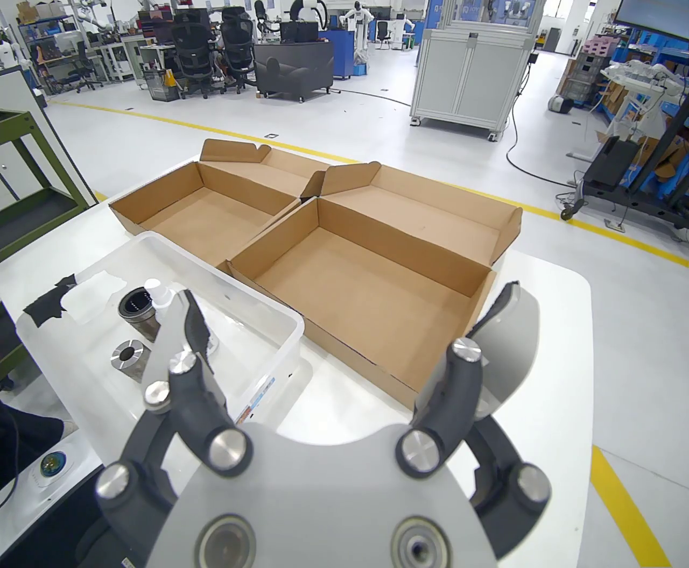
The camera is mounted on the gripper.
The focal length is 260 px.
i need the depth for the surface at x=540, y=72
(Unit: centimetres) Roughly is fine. Approximately 432 cm.
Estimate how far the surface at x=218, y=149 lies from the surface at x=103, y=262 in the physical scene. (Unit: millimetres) Approximately 409 mm.
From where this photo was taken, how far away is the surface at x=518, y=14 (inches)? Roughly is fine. Approximately 68 in.
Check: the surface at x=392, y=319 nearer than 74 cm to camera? Yep.
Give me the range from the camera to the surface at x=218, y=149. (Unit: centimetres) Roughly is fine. Roughly 62 cm.
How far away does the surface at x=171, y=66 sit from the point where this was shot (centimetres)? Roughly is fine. That's 366 cm.
